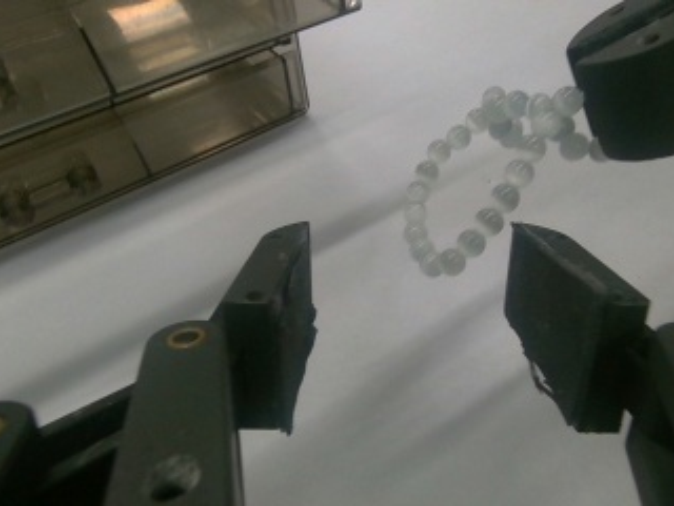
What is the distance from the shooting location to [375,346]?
0.485ft

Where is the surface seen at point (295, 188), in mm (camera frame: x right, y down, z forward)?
(-17, -28, 200)

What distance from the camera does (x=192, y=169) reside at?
0.699 ft

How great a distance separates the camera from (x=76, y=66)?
11.7 centimetres

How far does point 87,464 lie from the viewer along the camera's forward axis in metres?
0.065

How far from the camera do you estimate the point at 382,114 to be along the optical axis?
22.8cm

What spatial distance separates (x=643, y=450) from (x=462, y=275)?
10.0 cm

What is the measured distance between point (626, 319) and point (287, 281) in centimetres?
5.7

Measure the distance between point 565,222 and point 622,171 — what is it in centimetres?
4.2

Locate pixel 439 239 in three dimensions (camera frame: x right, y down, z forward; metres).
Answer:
(0.039, -0.005, 0.173)

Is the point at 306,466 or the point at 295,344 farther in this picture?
the point at 306,466

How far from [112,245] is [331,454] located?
122 millimetres

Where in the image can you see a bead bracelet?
(483, 180)

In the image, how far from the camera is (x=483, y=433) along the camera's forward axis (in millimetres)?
127

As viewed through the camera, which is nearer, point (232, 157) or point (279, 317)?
point (279, 317)

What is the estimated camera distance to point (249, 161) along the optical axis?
21.4cm

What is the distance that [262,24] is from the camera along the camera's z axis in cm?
13.5

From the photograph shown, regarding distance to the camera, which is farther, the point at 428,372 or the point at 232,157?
the point at 232,157
